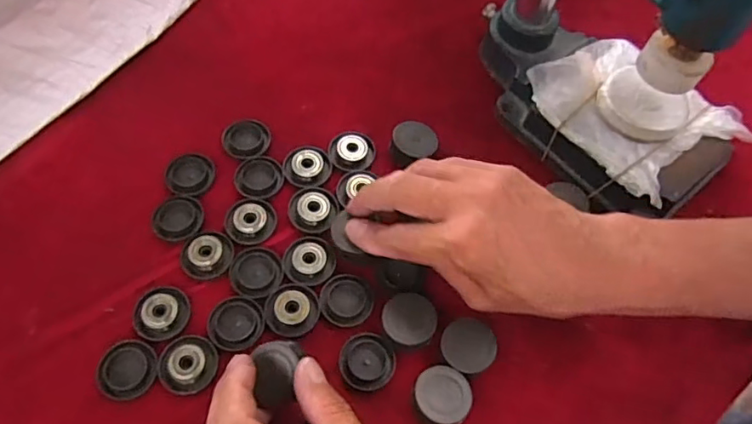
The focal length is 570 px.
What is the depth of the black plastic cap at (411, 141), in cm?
40.1
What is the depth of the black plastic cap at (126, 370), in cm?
32.6
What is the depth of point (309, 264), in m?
0.359
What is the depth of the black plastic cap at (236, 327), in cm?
34.0
